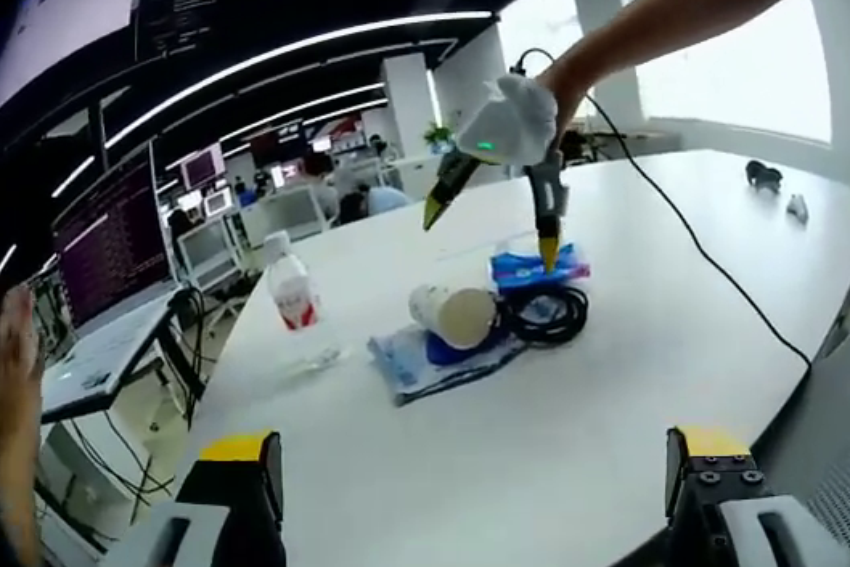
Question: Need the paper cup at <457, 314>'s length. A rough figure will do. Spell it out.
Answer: Ninety-four millimetres

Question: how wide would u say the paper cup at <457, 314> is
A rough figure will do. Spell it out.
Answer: Fifty-nine millimetres

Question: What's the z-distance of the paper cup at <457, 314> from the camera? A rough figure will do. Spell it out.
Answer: Three hundred fifty-nine millimetres

